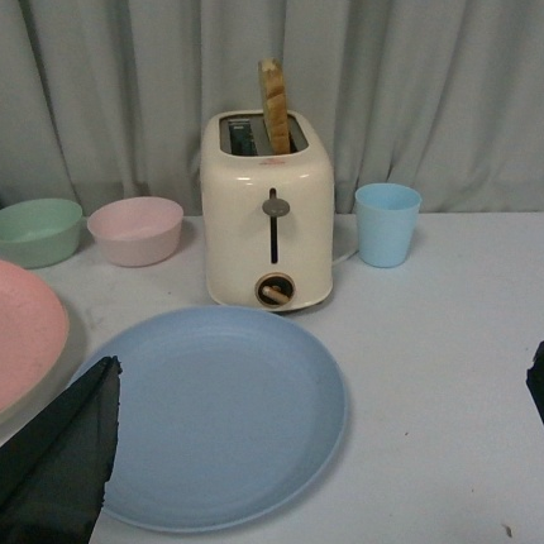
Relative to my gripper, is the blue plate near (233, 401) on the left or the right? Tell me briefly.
For the blue plate near (233, 401), it's left.
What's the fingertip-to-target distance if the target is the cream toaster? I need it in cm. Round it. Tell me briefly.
The cream toaster is 36 centimetres away.
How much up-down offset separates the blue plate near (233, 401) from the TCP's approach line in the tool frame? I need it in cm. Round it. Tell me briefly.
The blue plate near (233, 401) is 26 centimetres down.
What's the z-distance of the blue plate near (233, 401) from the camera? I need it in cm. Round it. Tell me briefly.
Roughly 43 centimetres.
